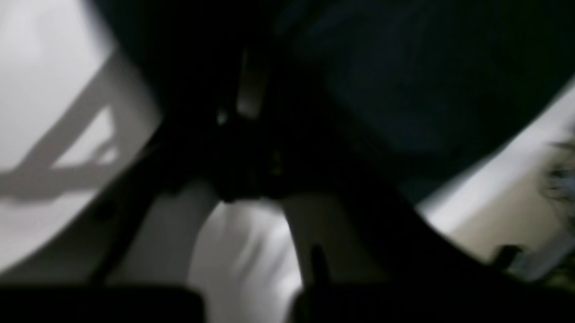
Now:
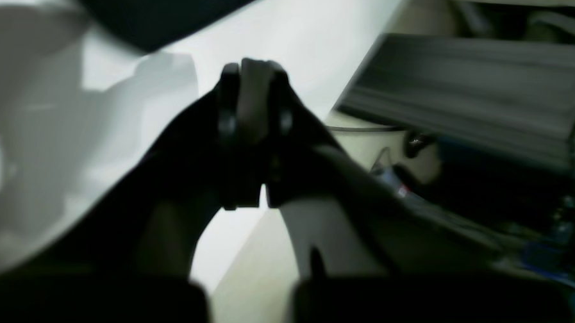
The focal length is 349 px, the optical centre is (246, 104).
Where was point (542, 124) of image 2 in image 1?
out of view
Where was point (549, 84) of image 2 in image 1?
out of view
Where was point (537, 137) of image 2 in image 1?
out of view
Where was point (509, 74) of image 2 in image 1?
out of view
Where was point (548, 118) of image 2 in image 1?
out of view
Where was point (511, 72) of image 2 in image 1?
out of view
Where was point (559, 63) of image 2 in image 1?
out of view
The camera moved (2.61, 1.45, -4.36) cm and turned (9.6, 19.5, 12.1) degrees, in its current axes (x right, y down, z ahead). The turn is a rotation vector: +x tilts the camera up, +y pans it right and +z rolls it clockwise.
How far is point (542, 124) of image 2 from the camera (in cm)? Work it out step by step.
Same point in image 1: out of view, so can't triangulate
Estimated depth ≈ 21.7 cm
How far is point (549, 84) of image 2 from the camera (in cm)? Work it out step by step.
Same point in image 1: out of view, so can't triangulate
Estimated depth ≈ 21.8 cm
